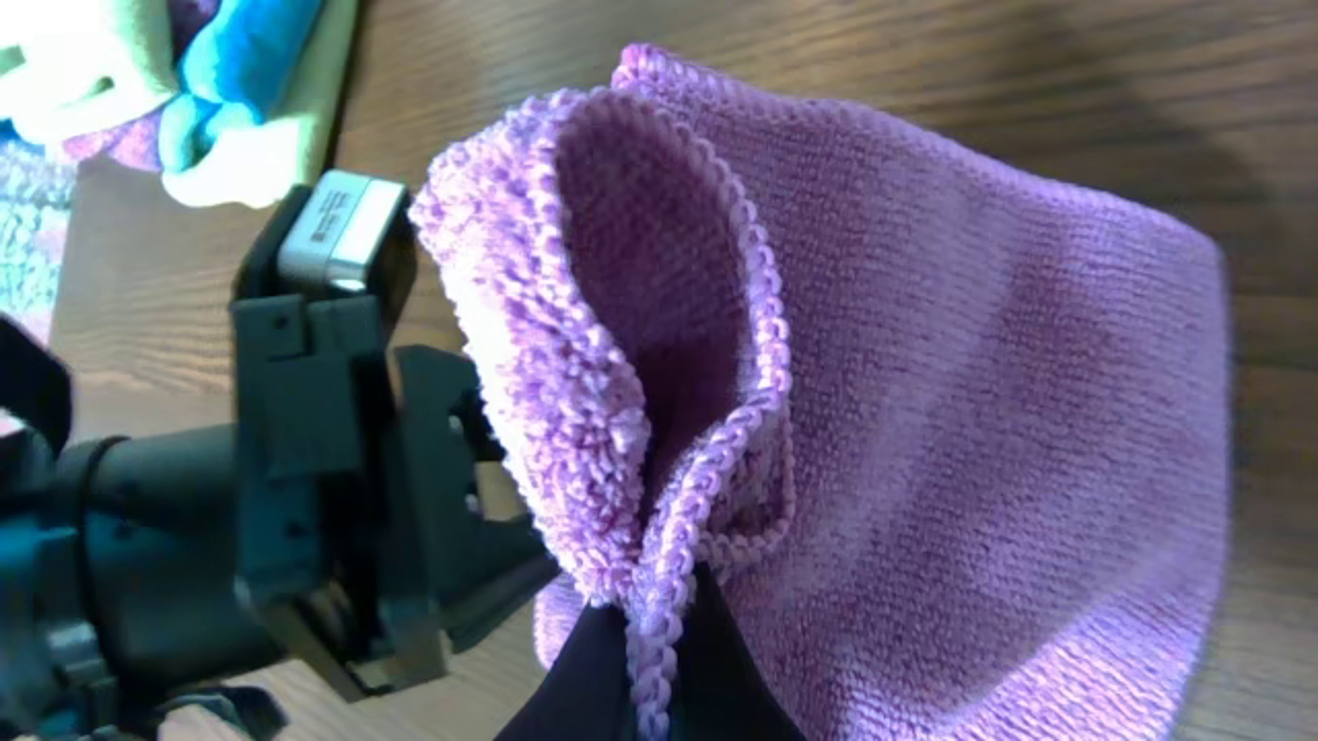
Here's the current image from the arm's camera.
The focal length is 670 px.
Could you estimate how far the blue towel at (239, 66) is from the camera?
11.8 inches
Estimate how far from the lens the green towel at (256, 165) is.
13.5 inches
